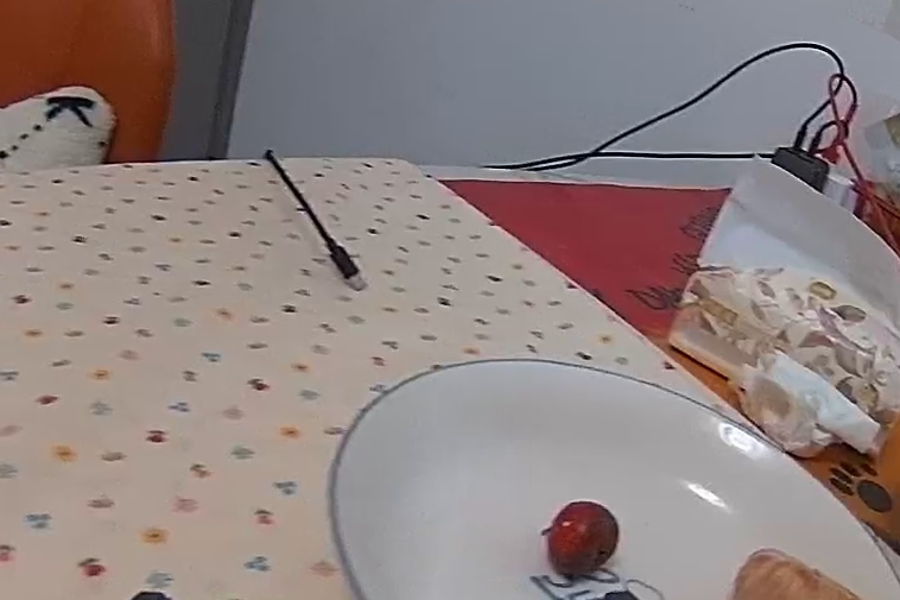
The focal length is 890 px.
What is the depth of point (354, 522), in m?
0.251
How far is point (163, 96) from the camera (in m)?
0.782
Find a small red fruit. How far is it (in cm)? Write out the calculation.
Location: (580, 540)
Endpoints: (552, 566), (608, 510)
Size in pixels = √((608 - 552)² + (566 - 510)²) = 79 px
Real size ≈ 2.6 cm
Distance = focal length · real size / size in pixels = 890 · 2.6 / 79 = 29.3 cm
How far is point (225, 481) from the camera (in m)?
0.305
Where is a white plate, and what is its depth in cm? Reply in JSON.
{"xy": [455, 469], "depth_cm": 31.1}
